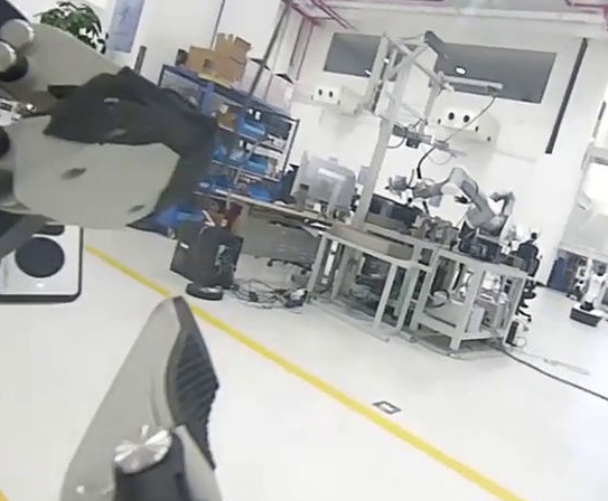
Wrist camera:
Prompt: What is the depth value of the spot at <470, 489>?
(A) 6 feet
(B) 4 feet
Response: A

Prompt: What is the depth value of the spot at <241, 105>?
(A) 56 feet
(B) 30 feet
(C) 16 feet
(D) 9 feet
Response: C

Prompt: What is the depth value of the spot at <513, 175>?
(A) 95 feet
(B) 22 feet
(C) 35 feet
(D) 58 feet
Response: B

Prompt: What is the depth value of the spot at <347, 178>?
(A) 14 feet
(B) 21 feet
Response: A

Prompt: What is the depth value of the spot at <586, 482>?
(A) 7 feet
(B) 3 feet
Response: A

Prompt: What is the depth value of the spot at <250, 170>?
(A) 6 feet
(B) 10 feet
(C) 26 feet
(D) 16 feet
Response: D

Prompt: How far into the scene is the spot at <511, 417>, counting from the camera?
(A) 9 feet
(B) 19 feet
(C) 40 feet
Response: A

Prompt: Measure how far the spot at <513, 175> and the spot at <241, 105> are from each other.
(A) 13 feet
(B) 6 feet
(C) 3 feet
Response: A

